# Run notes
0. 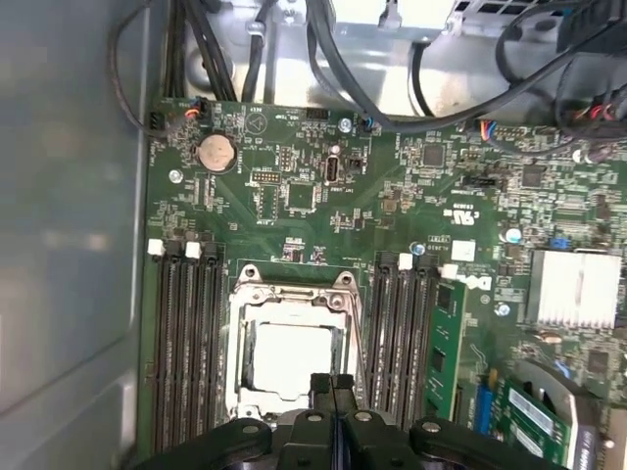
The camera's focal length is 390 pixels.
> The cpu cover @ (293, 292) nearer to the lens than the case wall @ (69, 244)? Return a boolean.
false
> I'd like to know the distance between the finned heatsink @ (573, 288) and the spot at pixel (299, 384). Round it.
16 centimetres
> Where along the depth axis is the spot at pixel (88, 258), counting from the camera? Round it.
17 centimetres
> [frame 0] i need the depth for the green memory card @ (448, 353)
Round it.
20 centimetres
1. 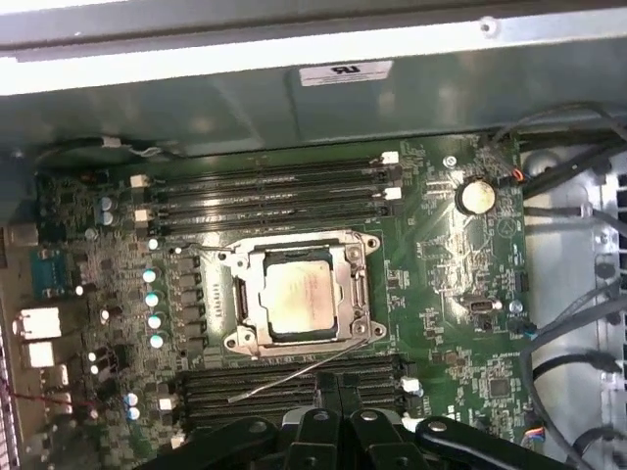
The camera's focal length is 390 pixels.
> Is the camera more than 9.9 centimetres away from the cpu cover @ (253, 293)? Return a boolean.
true
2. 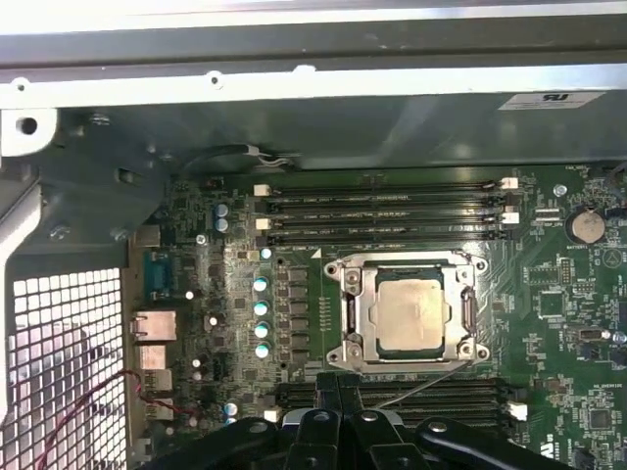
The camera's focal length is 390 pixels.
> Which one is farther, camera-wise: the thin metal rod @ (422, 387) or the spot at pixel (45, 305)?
the thin metal rod @ (422, 387)
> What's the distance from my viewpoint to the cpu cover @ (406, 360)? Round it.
24 centimetres
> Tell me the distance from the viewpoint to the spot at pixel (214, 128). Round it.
16 centimetres
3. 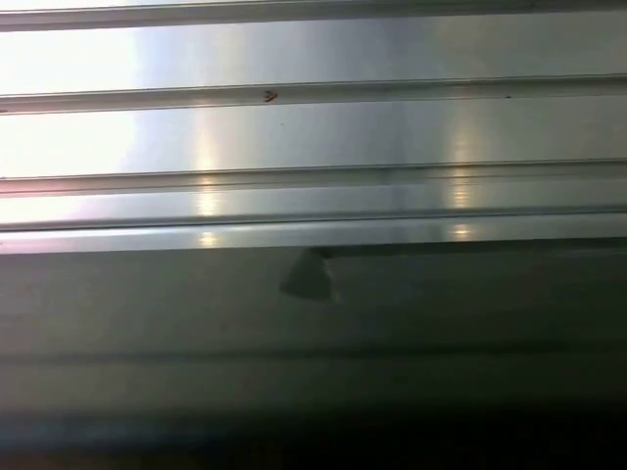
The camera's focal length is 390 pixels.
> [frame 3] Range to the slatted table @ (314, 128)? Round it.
19 centimetres
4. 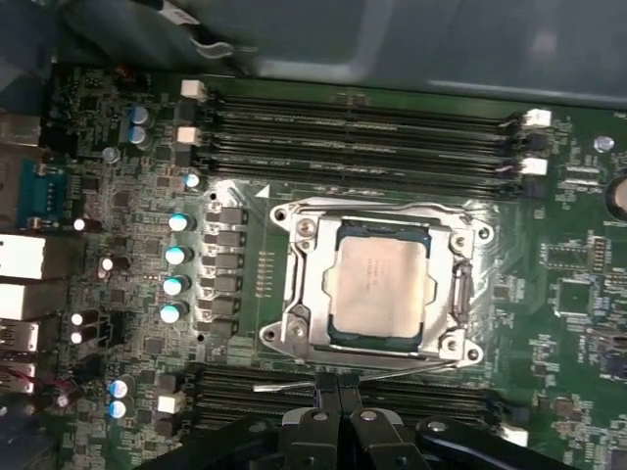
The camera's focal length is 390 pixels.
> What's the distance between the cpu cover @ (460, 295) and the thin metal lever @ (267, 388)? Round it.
10 centimetres
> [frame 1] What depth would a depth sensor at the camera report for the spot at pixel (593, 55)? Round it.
13 centimetres
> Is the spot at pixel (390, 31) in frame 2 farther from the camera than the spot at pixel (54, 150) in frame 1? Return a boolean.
false
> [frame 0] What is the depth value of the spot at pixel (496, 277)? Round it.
23 centimetres
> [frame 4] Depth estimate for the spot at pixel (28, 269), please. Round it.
15 centimetres
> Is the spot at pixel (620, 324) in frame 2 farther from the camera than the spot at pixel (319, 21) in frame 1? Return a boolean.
true
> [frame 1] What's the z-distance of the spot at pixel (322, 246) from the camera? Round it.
24 centimetres
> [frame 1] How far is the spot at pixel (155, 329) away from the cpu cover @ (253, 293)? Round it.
7 centimetres
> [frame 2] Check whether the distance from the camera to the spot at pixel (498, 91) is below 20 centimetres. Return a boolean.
true
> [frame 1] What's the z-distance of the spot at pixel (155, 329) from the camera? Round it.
25 centimetres
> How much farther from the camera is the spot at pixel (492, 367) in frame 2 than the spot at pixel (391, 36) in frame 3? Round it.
6 centimetres
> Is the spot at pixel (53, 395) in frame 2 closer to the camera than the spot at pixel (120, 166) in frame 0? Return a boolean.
true
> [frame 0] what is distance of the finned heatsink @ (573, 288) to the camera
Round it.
22 centimetres
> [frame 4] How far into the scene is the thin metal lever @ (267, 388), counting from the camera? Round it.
18 centimetres
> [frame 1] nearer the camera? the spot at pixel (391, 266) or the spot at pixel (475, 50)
the spot at pixel (475, 50)
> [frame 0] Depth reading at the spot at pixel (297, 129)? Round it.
22 centimetres
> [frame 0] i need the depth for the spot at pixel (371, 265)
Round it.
23 centimetres
